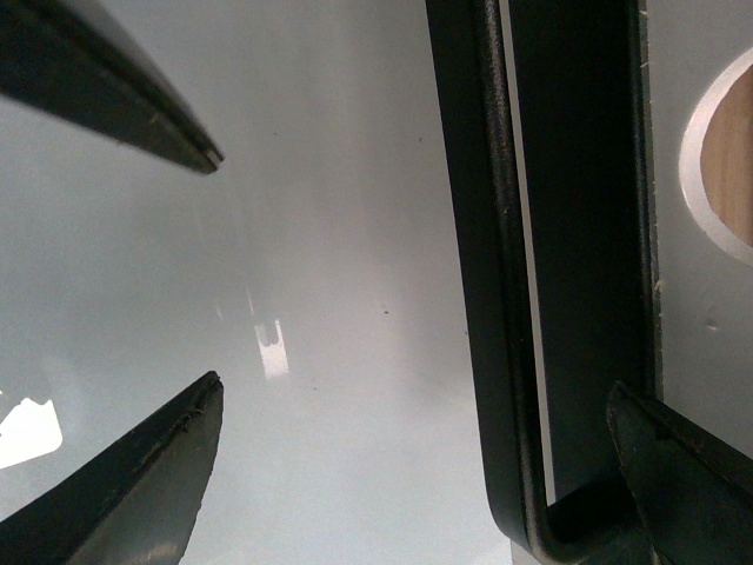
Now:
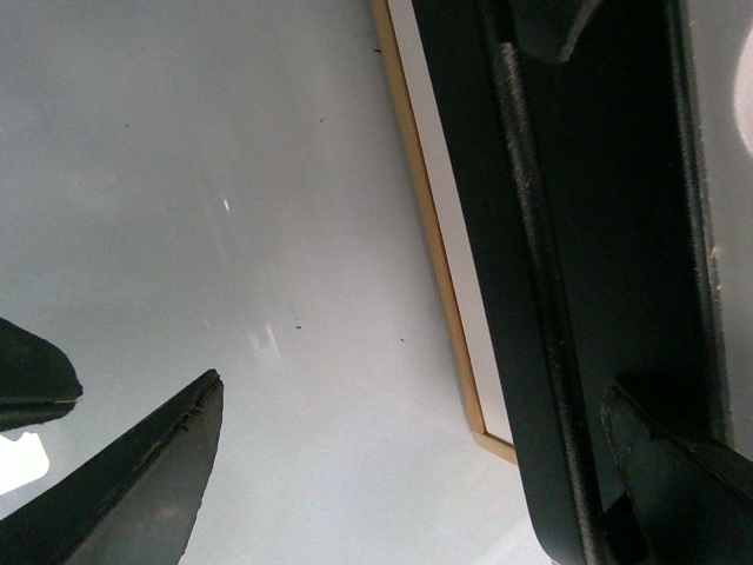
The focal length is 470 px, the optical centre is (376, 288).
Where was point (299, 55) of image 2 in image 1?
[427, 92]
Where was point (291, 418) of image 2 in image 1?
[386, 389]
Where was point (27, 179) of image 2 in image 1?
[228, 174]
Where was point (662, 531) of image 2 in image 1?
on the gripper
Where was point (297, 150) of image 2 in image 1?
[416, 168]
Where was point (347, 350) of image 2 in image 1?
[435, 338]
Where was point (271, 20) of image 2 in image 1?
[409, 62]
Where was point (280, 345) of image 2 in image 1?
[385, 327]
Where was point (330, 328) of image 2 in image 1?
[424, 318]
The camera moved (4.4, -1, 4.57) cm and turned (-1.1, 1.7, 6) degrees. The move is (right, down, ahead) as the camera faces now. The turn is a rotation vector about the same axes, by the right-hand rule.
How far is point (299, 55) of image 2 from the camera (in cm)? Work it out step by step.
Match in image 1: (427, 92)
Lens distortion: small
Corrected for the turn = (427, 92) rotated by (1.1, -1.7, -6) degrees = (392, 78)
Shift in x = 392 - 299 = 93 px
Pixels from centre = 392 - 376 = 16 px
Depth = (focal length * move right - pixels from centre * move ahead) / shift = (470 * 4.4 - 16 * 4.57) / 93 = (2068 - 73.12) / 93 = 1994.88 / 93 = 21.5 cm
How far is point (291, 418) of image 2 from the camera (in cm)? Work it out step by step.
Match in image 1: (386, 389)
Lens distortion: small
Corrected for the turn = (386, 389) rotated by (1.1, -1.7, -6) degrees = (382, 379)
Shift in x = 382 - 291 = 91 px
Pixels from centre = 382 - 376 = 6 px
Depth = (focal length * move right - pixels from centre * move ahead) / shift = (470 * 4.4 - 6 * 4.57) / 91 = (2068 - 27.42) / 91 = 2040.58 / 91 = 22.4 cm
